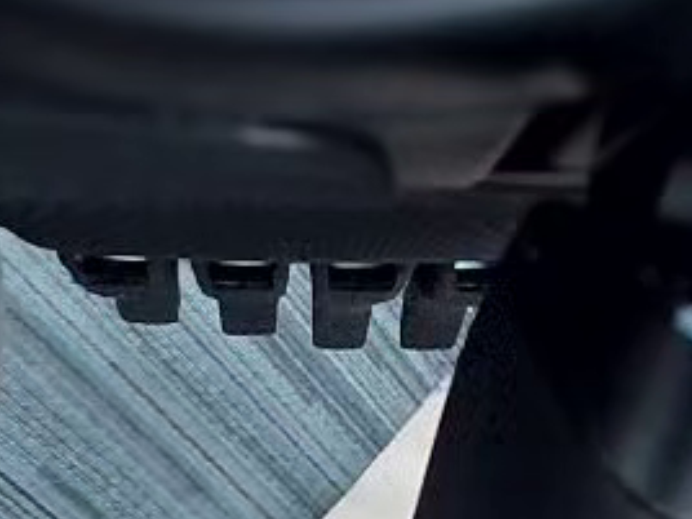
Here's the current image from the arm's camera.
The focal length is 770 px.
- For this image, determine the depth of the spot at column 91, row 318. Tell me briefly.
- Approximately 0.587 m.
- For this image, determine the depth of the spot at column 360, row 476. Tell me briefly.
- Approximately 0.690 m.
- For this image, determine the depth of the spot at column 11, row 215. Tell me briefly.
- Approximately 0.079 m.
